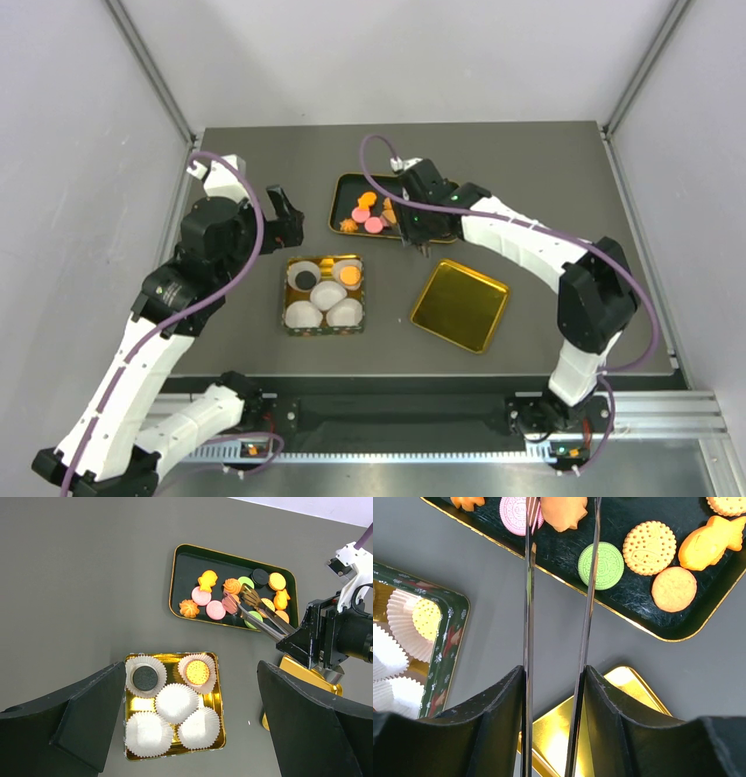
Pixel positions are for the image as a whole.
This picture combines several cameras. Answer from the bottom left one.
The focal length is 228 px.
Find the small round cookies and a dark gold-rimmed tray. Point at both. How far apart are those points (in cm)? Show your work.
Small round cookies: pixel (216, 609), depth ≈ 50.1 cm
Dark gold-rimmed tray: pixel (192, 567), depth ≈ 52.8 cm
Offset in the image plane ≈ 11.3 cm
Depth offset = 52.8 - 50.1 = 2.7 cm
Total distance = √(offset in the image plane² + depth offset²) = √(11.3² + 2.7²) = 11.6 cm
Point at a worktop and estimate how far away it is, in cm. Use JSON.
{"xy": [70, 567], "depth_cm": 45.3}
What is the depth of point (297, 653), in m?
0.354
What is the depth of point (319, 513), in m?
0.688
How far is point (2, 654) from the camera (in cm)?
38.2
